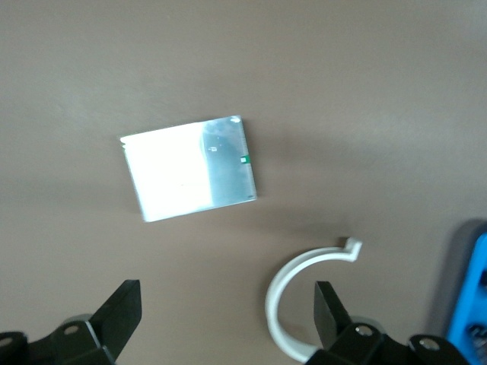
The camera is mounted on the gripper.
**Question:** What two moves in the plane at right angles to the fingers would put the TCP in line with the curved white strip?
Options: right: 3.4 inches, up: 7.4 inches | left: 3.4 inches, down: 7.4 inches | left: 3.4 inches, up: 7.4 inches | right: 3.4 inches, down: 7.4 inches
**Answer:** right: 3.4 inches, down: 7.4 inches

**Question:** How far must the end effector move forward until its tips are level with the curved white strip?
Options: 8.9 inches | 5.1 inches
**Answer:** 8.9 inches

